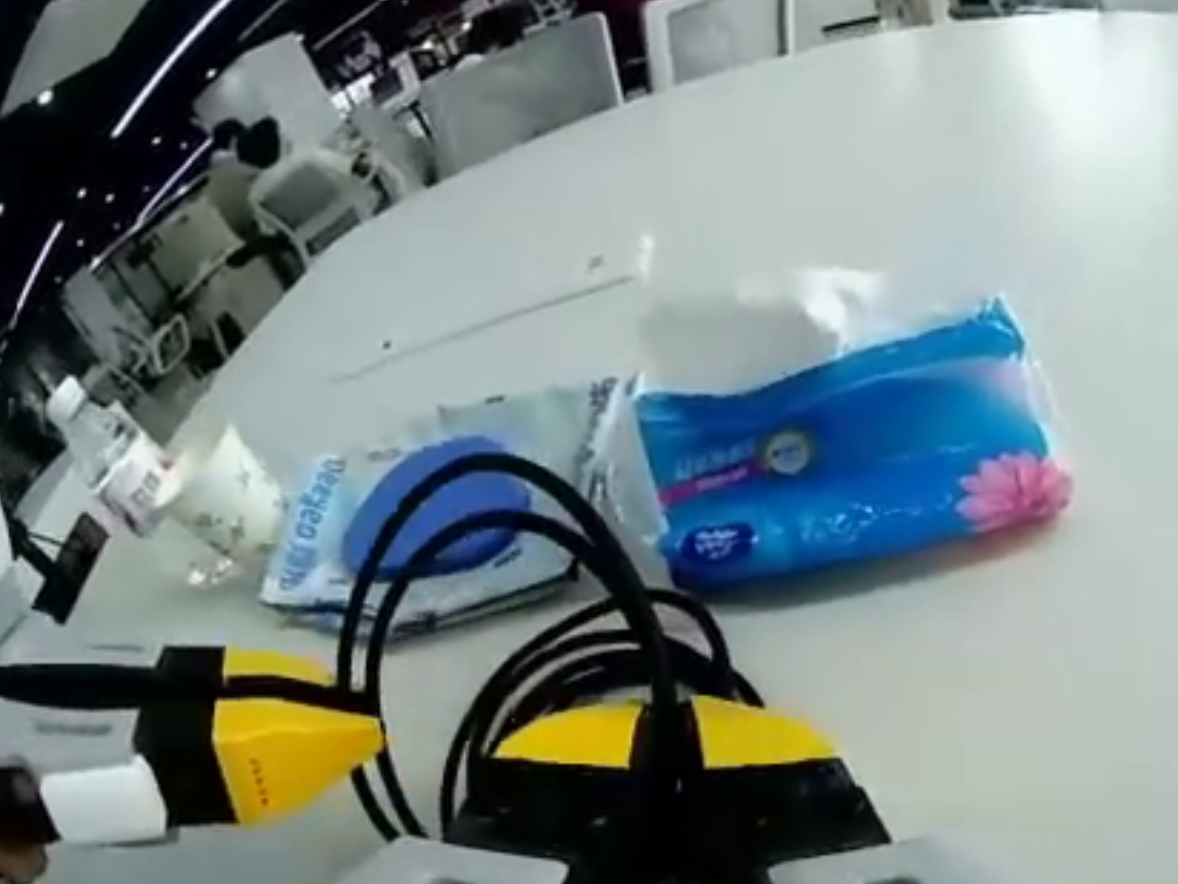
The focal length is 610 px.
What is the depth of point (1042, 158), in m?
0.331
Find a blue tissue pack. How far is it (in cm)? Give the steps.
Pixel: (899, 447)
Endpoints: (825, 365), (877, 555)
Size in the image = √((877 - 825)² + (555 - 365)²) = 197 px
Physical size ≈ 6.2 cm
Depth = focal length × physical size / size in the image = 610 × 6.2 / 197 = 19.2 cm
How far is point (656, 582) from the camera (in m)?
0.215
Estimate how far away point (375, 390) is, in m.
0.438
